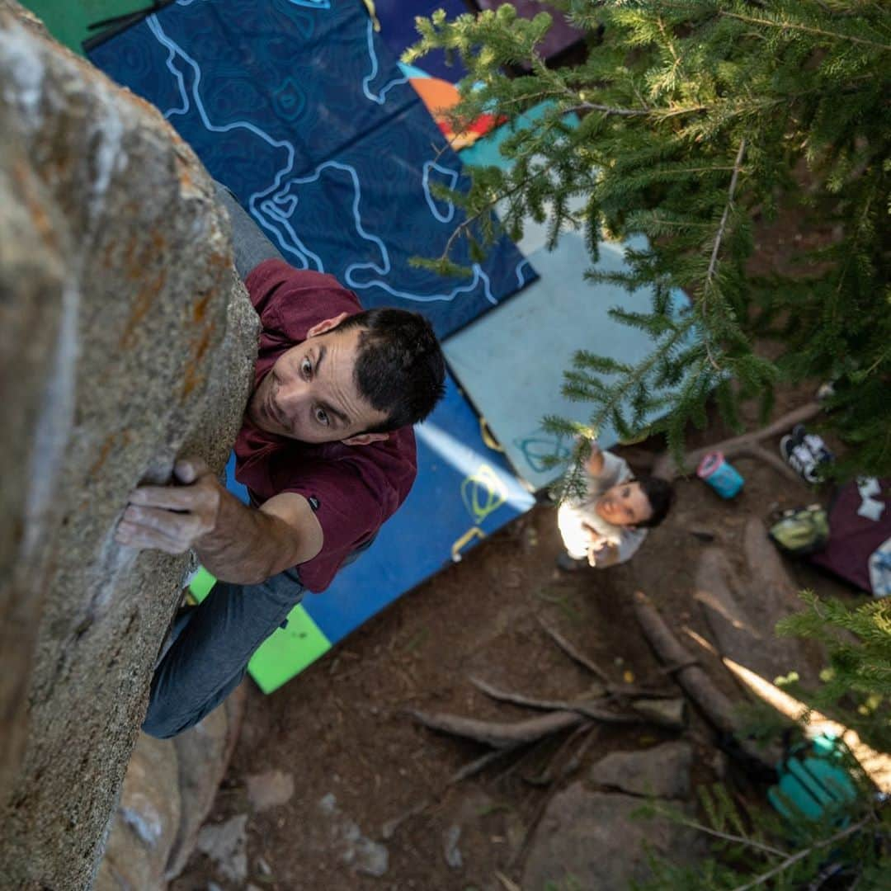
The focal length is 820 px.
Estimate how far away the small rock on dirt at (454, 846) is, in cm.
468.0
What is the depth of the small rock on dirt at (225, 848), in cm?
446.9
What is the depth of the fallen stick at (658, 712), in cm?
503.1
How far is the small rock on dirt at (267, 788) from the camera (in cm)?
469.9
